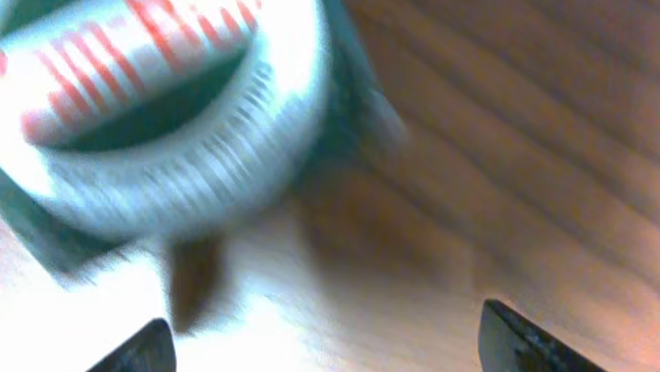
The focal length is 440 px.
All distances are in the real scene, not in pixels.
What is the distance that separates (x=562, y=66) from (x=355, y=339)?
0.080 meters

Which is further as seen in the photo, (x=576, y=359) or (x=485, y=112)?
(x=485, y=112)

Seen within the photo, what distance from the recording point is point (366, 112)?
0.097m

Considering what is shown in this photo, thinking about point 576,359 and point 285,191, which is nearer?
point 576,359

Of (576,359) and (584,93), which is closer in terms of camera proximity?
(576,359)

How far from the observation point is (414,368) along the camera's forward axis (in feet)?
0.377

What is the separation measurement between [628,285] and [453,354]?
49 mm

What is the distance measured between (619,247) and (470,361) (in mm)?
48

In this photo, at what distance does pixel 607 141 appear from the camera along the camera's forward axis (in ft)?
0.347

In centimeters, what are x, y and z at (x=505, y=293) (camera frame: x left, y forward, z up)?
(-4.4, 11.2, -2.7)

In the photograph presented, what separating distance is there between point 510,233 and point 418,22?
0.054m

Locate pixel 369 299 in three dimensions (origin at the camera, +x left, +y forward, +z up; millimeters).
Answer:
(-9, 108, -28)

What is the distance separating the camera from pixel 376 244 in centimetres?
10.5

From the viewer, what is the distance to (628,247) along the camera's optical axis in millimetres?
114

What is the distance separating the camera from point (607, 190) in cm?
10.9

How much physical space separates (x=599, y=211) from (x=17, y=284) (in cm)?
13.8

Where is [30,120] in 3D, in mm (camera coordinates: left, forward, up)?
(46, 65, 10)

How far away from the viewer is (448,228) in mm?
106

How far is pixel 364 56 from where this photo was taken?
0.094 meters

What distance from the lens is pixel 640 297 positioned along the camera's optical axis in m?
0.118

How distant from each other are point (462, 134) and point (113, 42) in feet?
0.238
